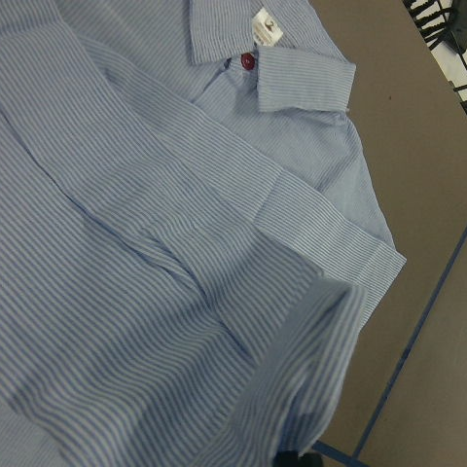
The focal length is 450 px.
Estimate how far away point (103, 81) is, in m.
0.268
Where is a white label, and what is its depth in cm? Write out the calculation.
Pixel: (268, 33)
Opposite edges: (253, 17), (275, 43)
Size in the image = √((275 − 253)² + (43 − 17)²) = 34 px
Actual size ≈ 2.5 cm
Depth = focal length × actual size / size in the image = 450 × 2.5 / 34 = 33.1 cm
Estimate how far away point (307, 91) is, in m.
0.362
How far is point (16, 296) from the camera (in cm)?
22.0
